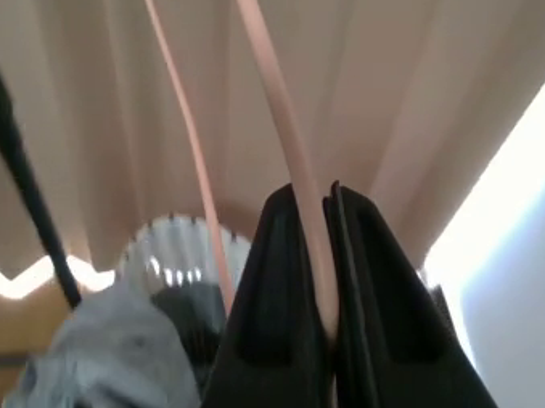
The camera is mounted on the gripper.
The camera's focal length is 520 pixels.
In this picture, how far from the camera is the point at [233, 171] in centimetres? No need to be exact. Write numbers in words. One hundred one centimetres.
Which one is farther, camera-wise: the point at [389, 10] or the point at [473, 145]? The point at [473, 145].
Is distance camera to the point at [81, 84] smaller than 100 centimetres? True or false? True.
